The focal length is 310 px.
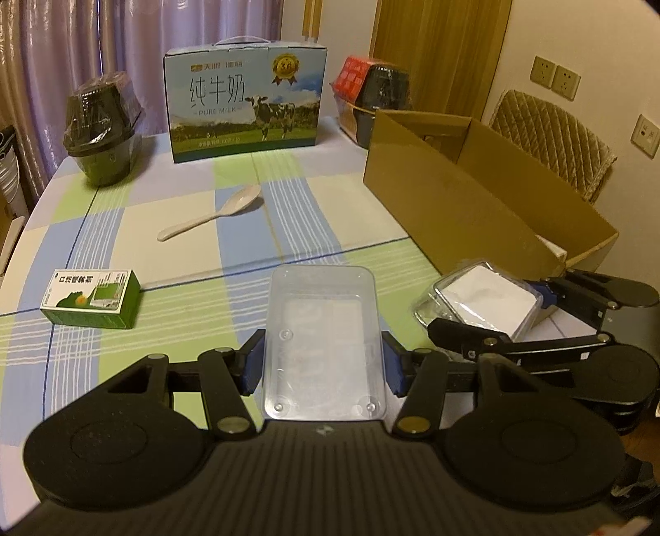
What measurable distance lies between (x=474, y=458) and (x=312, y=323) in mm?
99

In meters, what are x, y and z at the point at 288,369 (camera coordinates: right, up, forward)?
(-0.015, -0.044, 0.123)

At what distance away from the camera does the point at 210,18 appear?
0.940 metres

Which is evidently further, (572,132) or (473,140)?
(572,132)

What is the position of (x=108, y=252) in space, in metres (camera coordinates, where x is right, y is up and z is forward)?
(-0.277, 0.013, 0.324)

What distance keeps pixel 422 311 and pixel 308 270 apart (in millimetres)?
80

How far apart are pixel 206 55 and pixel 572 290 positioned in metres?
0.529

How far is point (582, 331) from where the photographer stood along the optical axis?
12.20 inches

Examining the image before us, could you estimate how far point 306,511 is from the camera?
1.49 inches

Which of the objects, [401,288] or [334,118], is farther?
[334,118]

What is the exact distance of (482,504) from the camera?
0.035 metres

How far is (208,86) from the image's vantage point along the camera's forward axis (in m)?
0.411

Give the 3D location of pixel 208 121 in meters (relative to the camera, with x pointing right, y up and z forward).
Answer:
(-0.196, 0.238, 0.454)

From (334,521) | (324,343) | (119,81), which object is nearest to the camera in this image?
(334,521)

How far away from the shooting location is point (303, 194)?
452 millimetres

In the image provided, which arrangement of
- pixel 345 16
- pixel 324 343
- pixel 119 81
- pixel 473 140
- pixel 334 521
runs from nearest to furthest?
pixel 334 521, pixel 324 343, pixel 119 81, pixel 473 140, pixel 345 16

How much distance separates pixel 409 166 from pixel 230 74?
317 millimetres

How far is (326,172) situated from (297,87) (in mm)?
164

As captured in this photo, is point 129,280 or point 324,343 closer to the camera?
point 324,343

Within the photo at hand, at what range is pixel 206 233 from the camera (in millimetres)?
368

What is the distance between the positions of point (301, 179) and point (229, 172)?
0.396 feet

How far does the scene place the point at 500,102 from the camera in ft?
2.477

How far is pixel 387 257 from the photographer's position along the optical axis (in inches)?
14.79
